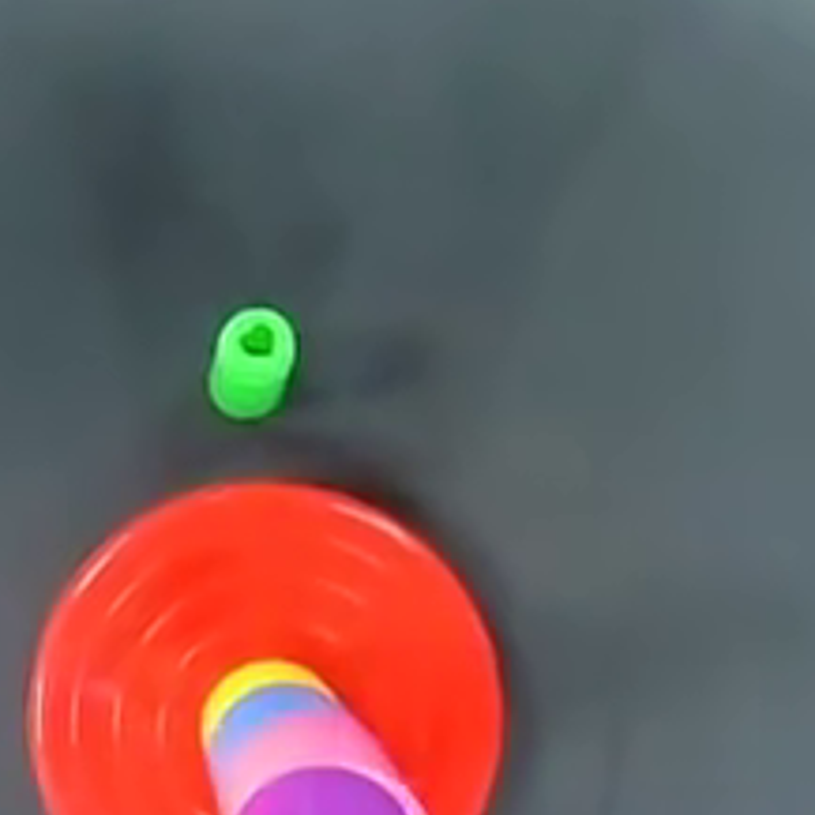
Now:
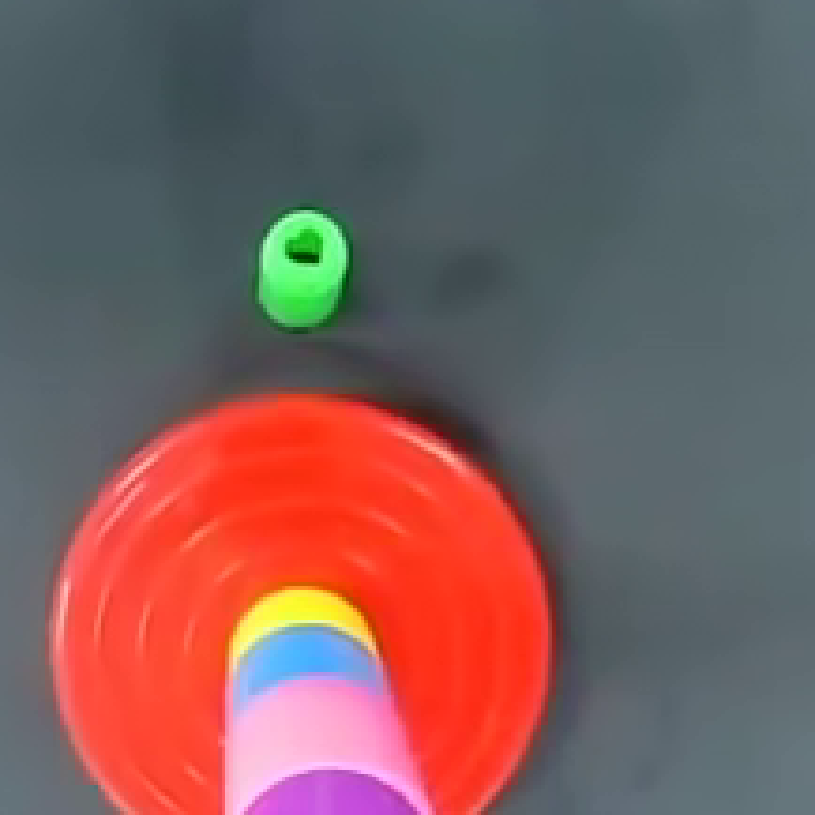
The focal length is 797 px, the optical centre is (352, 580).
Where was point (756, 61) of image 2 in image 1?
[648, 143]
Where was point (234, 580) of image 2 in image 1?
[201, 657]
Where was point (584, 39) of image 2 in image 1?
[490, 135]
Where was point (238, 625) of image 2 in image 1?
[208, 698]
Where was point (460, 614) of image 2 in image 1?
[416, 674]
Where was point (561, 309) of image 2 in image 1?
[485, 388]
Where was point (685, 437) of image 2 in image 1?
[608, 496]
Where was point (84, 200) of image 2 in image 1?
[38, 305]
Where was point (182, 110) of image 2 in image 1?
[127, 218]
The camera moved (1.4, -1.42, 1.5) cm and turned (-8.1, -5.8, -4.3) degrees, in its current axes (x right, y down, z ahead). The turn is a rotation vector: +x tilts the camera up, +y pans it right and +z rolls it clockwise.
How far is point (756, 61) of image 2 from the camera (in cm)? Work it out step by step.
In image 1: (648, 143)
Lens distortion: too large to triangulate
Depth ≈ 25.7 cm
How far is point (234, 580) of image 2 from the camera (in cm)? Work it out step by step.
In image 1: (201, 657)
Lens distortion: small
With the camera's turn undone = (201, 657) rotated by (8.1, 5.8, 4.3) degrees = (283, 535)
Shift in x = 283 − 234 = 49 px
Pixels from centre = 283 − 352 = -69 px
Depth = (focal length × move right − pixels from centre × move ahead) ÷ shift = (797 × 1.4 − (-69) × 1.5) ÷ 49 = (1115.8 − (-103.5)) ÷ 49 = 1219.3 ÷ 49 = 24.9 cm
